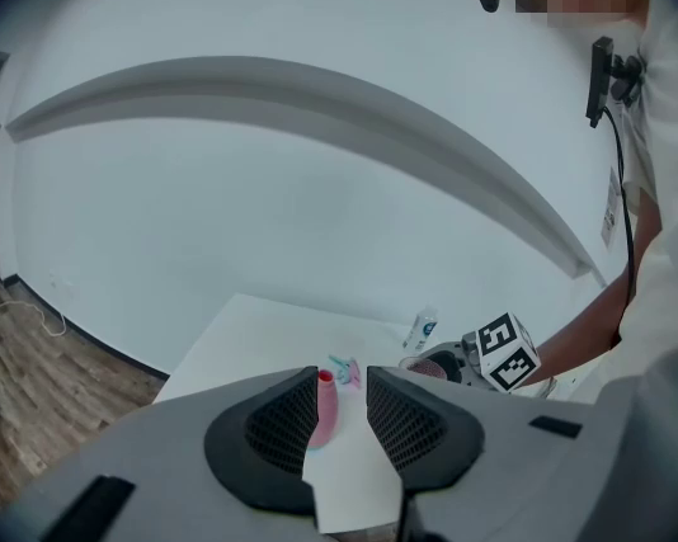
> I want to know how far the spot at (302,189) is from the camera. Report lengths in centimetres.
60.3 centimetres.
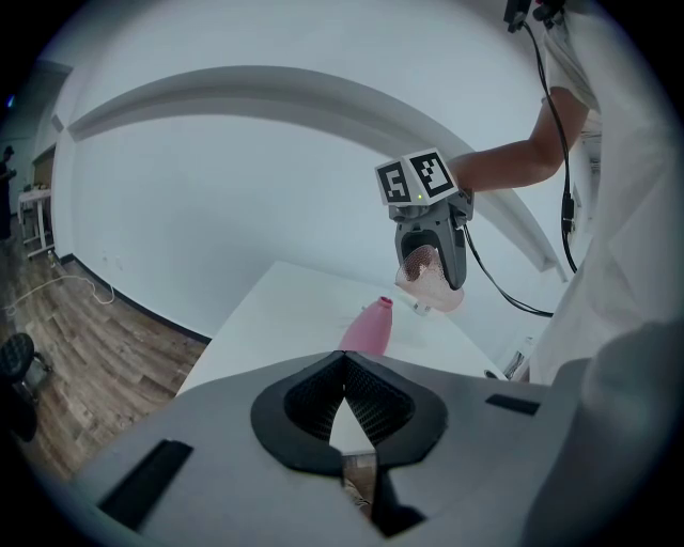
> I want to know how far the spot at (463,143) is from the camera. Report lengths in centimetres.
45.2 centimetres.
